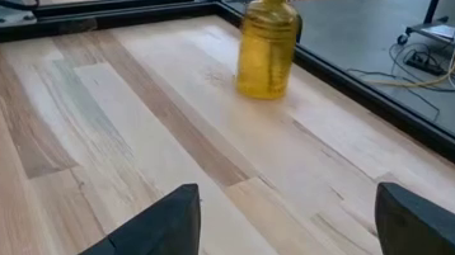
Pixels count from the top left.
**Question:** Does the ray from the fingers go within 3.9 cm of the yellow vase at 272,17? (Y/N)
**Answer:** Y

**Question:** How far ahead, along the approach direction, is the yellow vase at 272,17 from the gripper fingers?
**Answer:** 0.363 m

